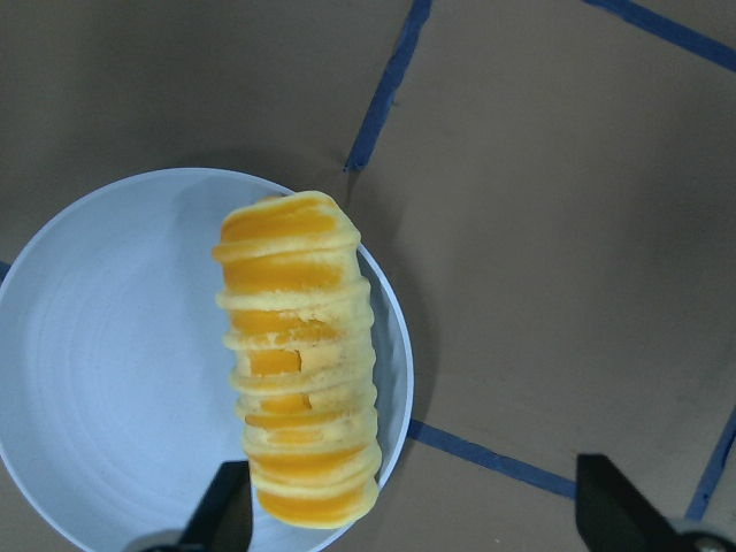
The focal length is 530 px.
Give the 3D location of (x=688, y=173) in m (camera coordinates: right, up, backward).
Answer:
(0.165, 0.053, -0.276)

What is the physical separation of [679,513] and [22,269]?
0.36m

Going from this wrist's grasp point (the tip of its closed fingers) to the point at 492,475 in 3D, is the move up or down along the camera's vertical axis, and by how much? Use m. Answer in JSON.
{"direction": "down", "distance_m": 0.050}

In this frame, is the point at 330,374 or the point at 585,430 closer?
the point at 330,374

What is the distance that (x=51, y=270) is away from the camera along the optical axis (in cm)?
25.6

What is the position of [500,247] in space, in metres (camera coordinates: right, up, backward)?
(0.067, 0.015, -0.277)

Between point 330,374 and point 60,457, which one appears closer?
point 330,374

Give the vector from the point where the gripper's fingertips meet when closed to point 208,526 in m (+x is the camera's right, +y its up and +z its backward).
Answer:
(-0.046, 0.005, 0.048)

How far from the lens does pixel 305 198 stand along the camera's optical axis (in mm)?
224

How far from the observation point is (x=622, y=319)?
282 mm

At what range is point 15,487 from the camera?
11.31 inches

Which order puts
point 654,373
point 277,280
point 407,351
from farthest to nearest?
point 654,373 → point 407,351 → point 277,280

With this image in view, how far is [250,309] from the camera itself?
22.3 centimetres

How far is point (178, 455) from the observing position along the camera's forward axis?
0.28 meters

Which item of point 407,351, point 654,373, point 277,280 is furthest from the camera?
point 654,373

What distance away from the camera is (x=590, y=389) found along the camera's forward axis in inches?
11.21

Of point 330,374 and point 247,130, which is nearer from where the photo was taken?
point 330,374

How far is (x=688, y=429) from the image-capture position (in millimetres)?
288

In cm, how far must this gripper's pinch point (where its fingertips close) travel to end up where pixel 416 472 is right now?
13.5

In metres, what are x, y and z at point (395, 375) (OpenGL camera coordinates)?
(0.012, -0.049, -0.263)

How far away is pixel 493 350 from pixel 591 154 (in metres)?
0.11

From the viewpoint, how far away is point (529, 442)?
0.29m

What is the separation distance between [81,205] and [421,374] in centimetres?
18.3

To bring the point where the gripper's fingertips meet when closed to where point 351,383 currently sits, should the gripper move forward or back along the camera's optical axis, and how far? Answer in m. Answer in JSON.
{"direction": "forward", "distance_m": 0.071}

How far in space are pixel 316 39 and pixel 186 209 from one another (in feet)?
0.35

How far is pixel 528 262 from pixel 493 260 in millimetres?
18

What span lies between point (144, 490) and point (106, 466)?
23 mm
